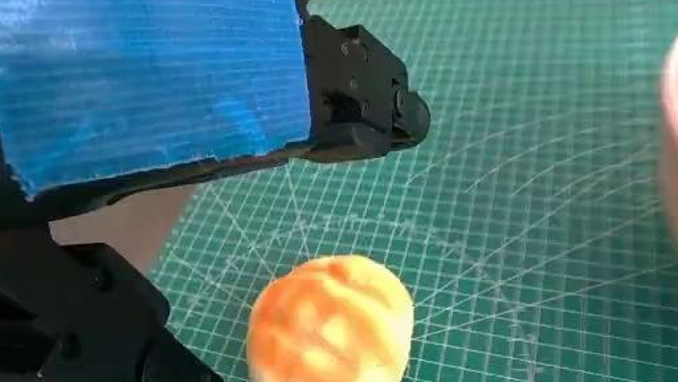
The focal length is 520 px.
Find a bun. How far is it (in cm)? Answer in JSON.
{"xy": [330, 340], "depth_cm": 20.7}
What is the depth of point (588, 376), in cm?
22.0
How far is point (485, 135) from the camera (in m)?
0.322
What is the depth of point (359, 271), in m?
0.231
